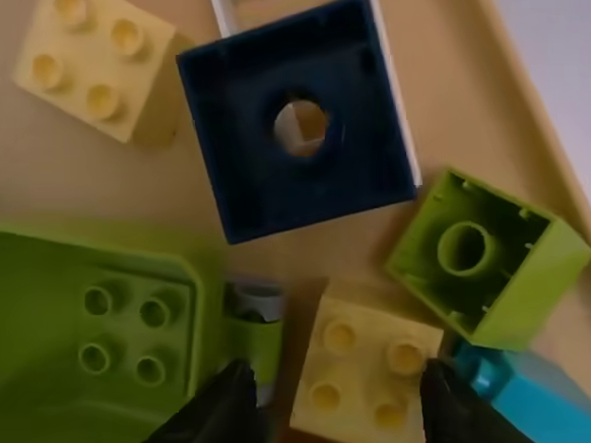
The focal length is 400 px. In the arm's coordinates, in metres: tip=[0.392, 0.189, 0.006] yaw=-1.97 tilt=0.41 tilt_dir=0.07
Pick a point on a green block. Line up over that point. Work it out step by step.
Green block: pixel (487, 254)
Where the gripper would land: (342, 366)
Error right in the picture ≈ 0.034 m
Error up in the picture ≈ 0.032 m
Picture right, in the arm's axes = (cos(yaw), sin(yaw)) = (cos(-1.97), sin(-1.97)) = (-0.389, -0.921)
Picture up, in the arm's axes = (-sin(yaw), cos(yaw)) = (0.921, -0.389)
Move = error right · picture right + error up · picture up = 0.034 · (-0.389, -0.921) + 0.032 · (0.921, -0.389) = (0.016, -0.044) m
Goal = tip + move = (0.392, 0.189) + (0.016, -0.044) = (0.408, 0.145) m
Distance to move = √(0.016² + (-0.044)²) = 0.047 m
Lined up before moving (within 0.02 m)? 0.047 ≥ 0.02, so no
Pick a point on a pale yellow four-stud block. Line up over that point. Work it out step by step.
Pale yellow four-stud block: pixel (366, 371)
Where the gripper would land: (342, 366)
Error right in the picture ≈ 0.006 m
Error up in the picture ≈ -0.001 m
Picture right, in the arm's axes = (cos(yaw), sin(yaw)) = (cos(-1.97), sin(-1.97)) = (-0.389, -0.921)
Picture up, in the arm's axes = (-sin(yaw), cos(yaw)) = (0.921, -0.389)
Move = error right · picture right + error up · picture up = 0.006 · (-0.389, -0.921) + (-0.001) · (0.921, -0.389) = (-0.003, -0.005) m
Goal = tip + move = (0.392, 0.189) + (-0.003, -0.005) = (0.389, 0.184) m
Distance to move = √((-0.003)² + (-0.005)²) = 0.006 m
Lined up before moving (within 0.02 m)? 0.006 < 0.02, so yes
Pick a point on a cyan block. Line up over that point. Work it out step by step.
Cyan block: pixel (548, 406)
Where the gripper would land: (342, 366)
Error right in the picture ≈ 0.047 m
Error up in the picture ≈ -0.002 m
Picture right, in the arm's axes = (cos(yaw), sin(yaw)) = (cos(-1.97), sin(-1.97)) = (-0.389, -0.921)
Picture up, in the arm's axes = (-sin(yaw), cos(yaw)) = (0.921, -0.389)
Move = error right · picture right + error up · picture up = 0.047 · (-0.389, -0.921) + (-0.002) · (0.921, -0.389) = (-0.020, -0.043) m
Goal = tip + move = (0.392, 0.189) + (-0.020, -0.043) = (0.372, 0.146) m
Distance to move = √((-0.020)² + (-0.043)²) = 0.047 m
Lined up before moving (within 0.02 m)? 0.047 ≥ 0.02, so no
